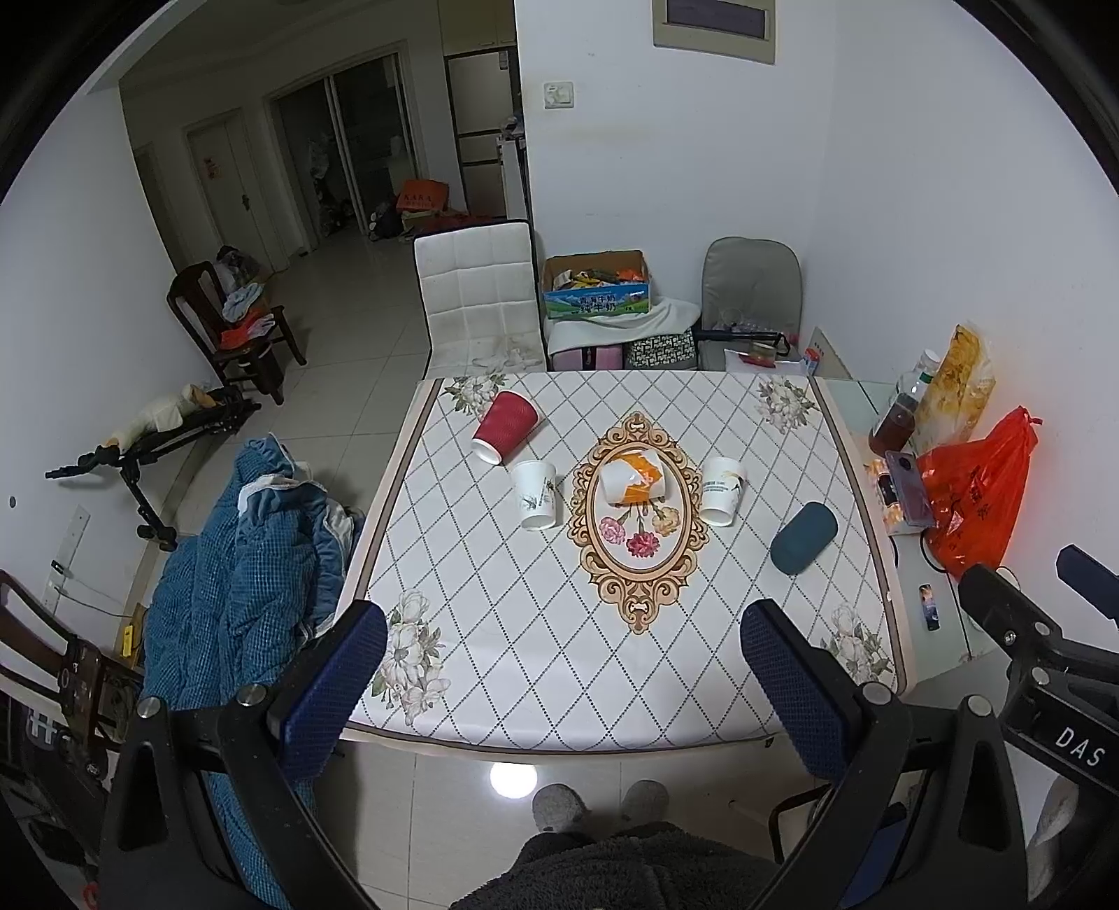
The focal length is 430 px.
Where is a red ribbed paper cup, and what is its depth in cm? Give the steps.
Pixel: (504, 425)
Edge pixels: (486, 462), (523, 397)
Size in pixels = sqrt((523 - 486)**2 + (462 - 397)**2) = 75 px
Real size ~ 13.7 cm
Distance = focal length * real size / size in pixels = 430 * 13.7 / 75 = 78.5 cm
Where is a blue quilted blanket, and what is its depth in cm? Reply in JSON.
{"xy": [237, 560], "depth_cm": 85.6}
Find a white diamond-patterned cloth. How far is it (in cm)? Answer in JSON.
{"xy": [629, 659], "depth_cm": 57.4}
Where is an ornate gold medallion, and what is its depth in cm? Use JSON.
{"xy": [635, 552], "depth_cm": 67.3}
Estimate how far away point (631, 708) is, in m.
0.53
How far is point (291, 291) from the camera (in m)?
3.01
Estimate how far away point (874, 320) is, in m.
1.02
